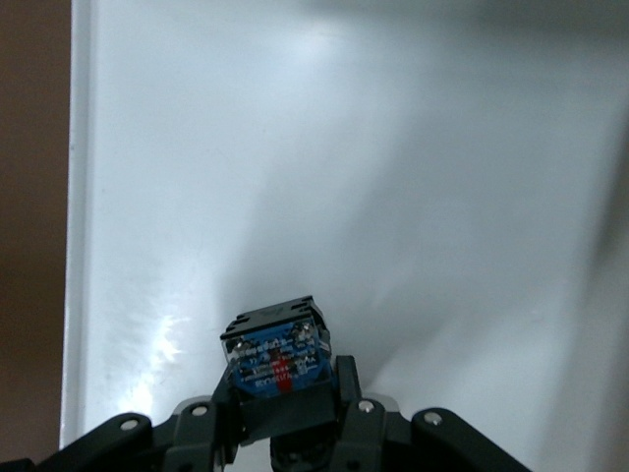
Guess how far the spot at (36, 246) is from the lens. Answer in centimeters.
I'd say 18.5 cm.
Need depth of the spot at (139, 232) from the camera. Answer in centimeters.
Its depth is about 17.4 cm.
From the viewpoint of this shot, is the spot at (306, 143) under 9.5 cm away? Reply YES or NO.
NO.
